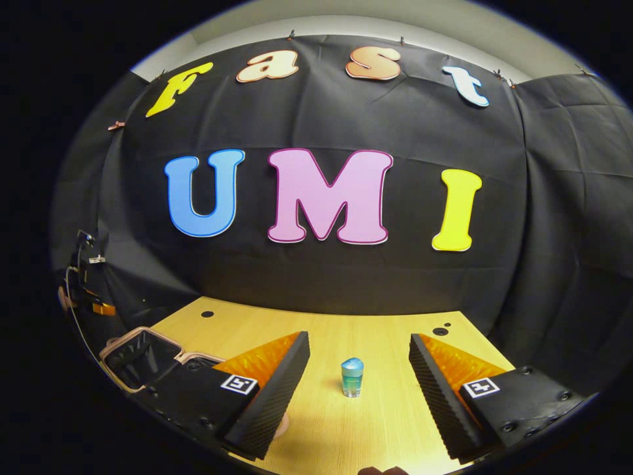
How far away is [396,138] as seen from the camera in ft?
1.756

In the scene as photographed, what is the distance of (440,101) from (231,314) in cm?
113.9

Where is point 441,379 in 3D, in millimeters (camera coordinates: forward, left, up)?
(65, -55, -79)

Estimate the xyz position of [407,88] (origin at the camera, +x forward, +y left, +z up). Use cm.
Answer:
(49.1, -26.6, 58.4)

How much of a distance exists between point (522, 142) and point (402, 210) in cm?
69.3

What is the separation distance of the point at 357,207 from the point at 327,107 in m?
0.376

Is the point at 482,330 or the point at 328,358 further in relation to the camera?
the point at 482,330

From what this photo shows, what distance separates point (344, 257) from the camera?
64.1 centimetres

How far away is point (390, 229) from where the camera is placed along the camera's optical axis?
0.600 m

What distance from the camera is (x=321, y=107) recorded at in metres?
0.533

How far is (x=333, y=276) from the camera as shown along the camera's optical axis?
665 mm

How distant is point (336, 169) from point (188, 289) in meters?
0.811

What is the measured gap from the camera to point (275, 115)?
0.551 m

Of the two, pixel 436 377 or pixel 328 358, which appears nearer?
pixel 436 377

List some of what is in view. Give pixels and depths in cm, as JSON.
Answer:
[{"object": "small blue bottle", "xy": [351, 377], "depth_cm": 30.7}]

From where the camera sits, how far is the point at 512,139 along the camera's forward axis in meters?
0.464

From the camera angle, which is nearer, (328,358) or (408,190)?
(328,358)

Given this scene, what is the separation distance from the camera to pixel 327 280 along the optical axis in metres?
0.673
